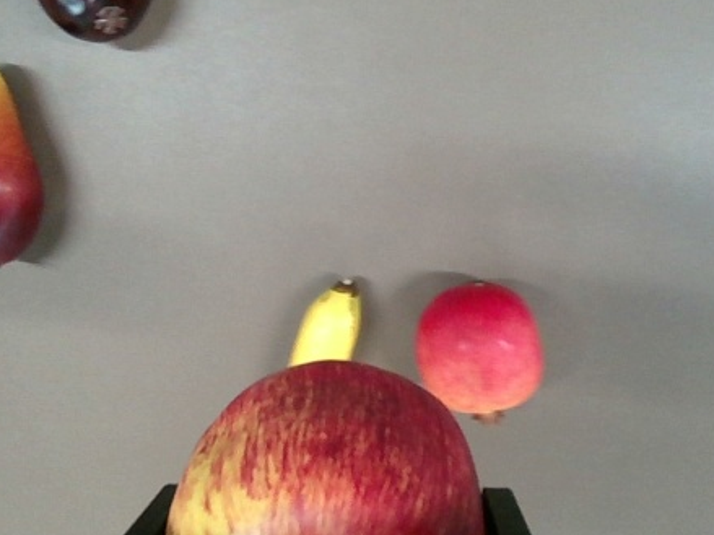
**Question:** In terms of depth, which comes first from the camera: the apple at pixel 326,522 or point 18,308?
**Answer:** apple at pixel 326,522

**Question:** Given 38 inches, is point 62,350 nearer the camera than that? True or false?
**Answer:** True.

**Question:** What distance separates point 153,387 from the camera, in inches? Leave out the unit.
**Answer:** 17.4

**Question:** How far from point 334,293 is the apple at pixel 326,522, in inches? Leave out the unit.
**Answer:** 11.0

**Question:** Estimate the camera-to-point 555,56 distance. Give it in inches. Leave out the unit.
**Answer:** 14.6

